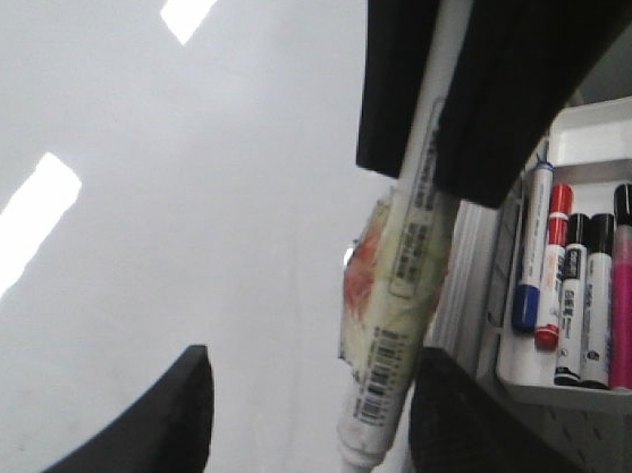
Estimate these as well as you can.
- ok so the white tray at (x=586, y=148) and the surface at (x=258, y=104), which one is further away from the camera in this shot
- the white tray at (x=586, y=148)
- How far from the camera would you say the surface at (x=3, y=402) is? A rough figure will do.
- roughly 0.19 metres
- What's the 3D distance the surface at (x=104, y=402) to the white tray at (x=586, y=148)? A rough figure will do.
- roughly 0.50 metres
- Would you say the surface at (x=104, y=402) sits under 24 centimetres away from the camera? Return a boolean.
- true
